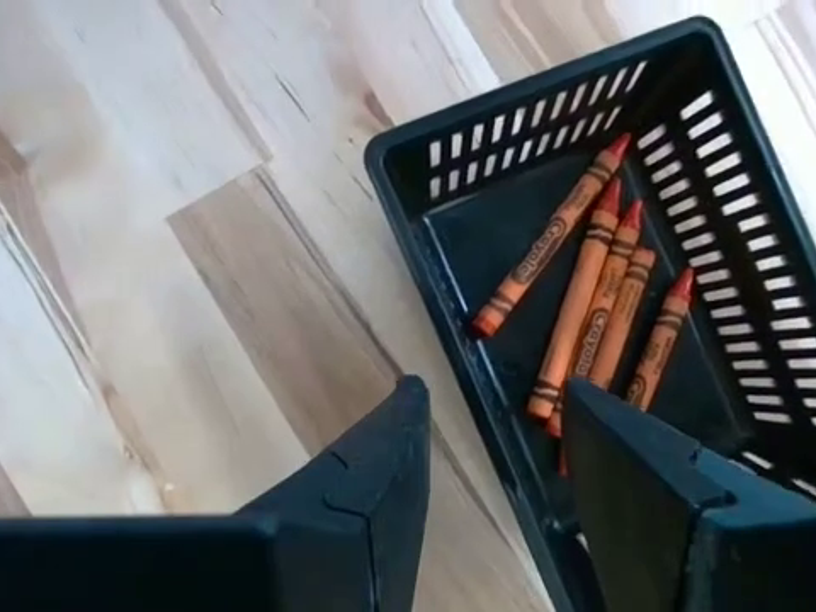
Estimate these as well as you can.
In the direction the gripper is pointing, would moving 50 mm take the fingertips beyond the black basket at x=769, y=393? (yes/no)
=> no
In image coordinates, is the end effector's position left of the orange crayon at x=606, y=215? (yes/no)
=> yes
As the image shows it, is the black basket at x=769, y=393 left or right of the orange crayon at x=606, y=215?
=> right
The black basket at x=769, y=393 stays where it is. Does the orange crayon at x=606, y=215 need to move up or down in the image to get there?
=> down
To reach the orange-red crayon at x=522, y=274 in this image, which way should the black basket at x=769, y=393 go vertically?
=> up
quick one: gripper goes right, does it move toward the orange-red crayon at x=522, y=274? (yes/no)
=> yes
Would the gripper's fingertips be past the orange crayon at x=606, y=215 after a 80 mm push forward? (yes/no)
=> no
